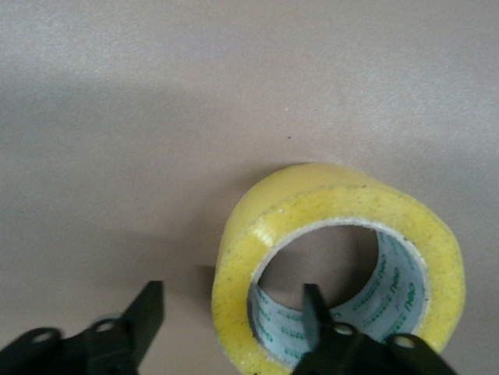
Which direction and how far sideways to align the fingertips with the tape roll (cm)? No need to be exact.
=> right by 8
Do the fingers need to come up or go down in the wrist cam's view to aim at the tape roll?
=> up
